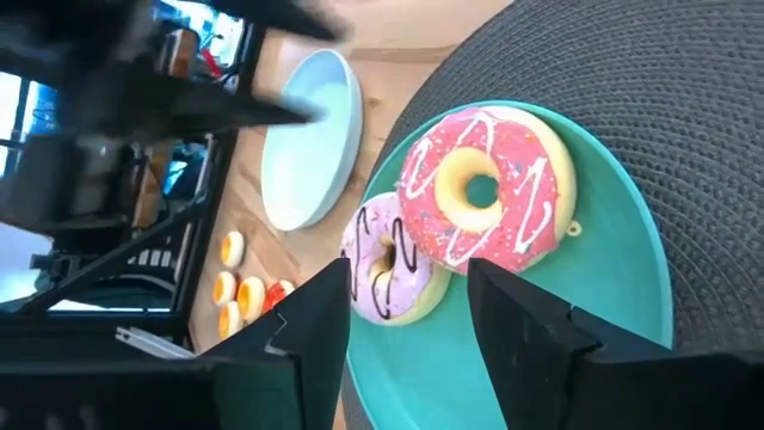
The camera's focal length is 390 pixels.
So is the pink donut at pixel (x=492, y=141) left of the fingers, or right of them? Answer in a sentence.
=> With the gripper as reference, the pink donut at pixel (x=492, y=141) sits to the right.
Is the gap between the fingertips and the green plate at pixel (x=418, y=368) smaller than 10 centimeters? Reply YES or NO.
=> NO
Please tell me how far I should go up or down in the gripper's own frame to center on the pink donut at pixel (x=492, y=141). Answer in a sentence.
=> In the tool frame, the up-or-down offset from the tool line to the pink donut at pixel (x=492, y=141) is 2.5 centimeters up.
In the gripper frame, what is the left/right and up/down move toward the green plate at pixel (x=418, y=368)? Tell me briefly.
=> You'd move 1.2 centimeters right and 11.5 centimeters down.
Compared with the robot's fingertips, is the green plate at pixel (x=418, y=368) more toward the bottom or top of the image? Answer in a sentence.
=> The green plate at pixel (x=418, y=368) is nearer the bottom of the image than the robot's fingertips.
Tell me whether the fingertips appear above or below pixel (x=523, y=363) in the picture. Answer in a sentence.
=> In the picture, the fingertips are above pixel (x=523, y=363).
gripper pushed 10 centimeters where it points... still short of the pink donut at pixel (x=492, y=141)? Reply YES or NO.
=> NO
